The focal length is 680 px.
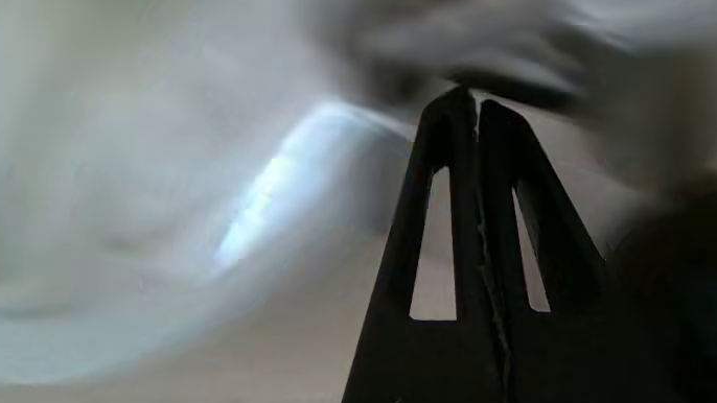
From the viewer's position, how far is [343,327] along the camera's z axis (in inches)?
15.26

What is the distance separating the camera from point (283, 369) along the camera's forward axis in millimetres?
399

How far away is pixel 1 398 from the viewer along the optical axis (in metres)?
0.50

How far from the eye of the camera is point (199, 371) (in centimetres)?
42.8

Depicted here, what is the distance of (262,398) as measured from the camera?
40.1 cm
